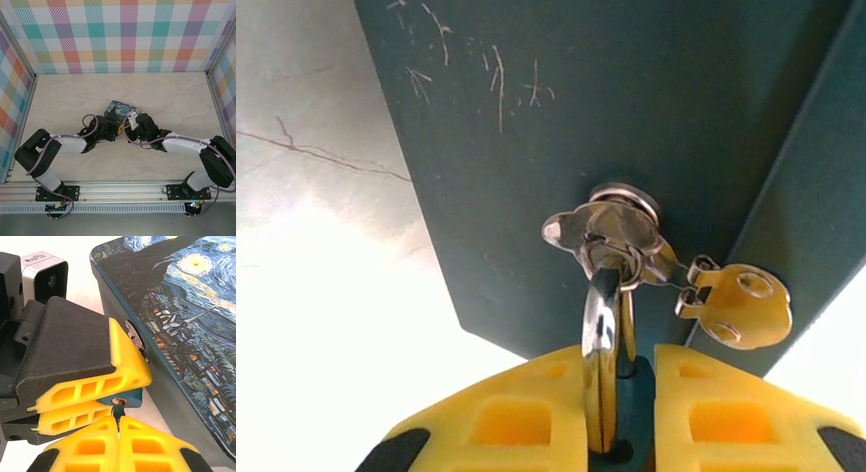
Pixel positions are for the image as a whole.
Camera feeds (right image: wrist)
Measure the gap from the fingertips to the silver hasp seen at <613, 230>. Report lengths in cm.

Roughly 3.0 centimeters.

